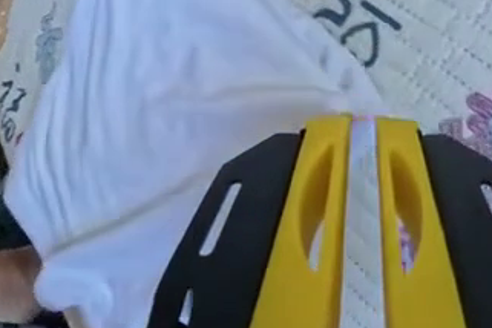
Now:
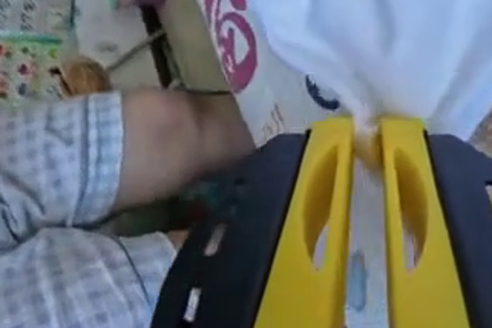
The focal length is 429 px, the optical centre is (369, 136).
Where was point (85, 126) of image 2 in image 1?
out of view
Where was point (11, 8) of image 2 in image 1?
out of view
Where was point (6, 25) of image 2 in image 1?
out of view
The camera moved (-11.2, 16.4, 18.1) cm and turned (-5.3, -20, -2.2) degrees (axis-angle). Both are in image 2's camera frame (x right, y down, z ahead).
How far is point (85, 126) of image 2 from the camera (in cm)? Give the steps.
Match in image 1: out of view, so can't triangulate
Estimated depth ≈ 43.6 cm
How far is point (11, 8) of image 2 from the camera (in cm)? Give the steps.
Match in image 1: out of view, so can't triangulate
Estimated depth ≈ 164.2 cm
